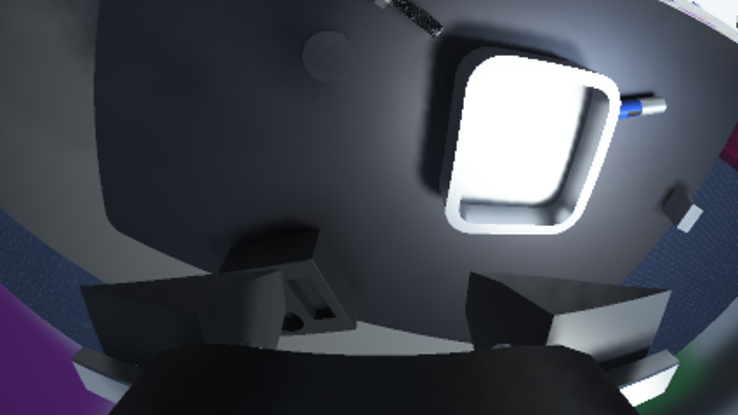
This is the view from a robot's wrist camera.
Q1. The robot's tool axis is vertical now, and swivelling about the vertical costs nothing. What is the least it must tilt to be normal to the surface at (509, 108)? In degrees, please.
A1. 0 deg

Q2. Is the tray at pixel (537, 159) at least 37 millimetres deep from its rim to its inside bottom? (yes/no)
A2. no

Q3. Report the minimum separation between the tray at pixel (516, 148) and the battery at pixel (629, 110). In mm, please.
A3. 8 millimetres

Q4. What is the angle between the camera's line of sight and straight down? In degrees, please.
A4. 36 deg

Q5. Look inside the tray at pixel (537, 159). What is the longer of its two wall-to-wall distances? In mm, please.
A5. 81 millimetres

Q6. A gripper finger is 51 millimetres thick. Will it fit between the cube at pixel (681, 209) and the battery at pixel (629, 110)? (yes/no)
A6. yes

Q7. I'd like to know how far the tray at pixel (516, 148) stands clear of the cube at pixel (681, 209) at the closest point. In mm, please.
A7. 108 millimetres

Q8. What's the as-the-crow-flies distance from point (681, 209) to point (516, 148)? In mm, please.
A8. 160 millimetres

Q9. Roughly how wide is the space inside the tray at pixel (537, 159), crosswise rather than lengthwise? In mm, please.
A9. 70 millimetres

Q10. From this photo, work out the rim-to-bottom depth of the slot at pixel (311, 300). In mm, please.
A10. 9 millimetres

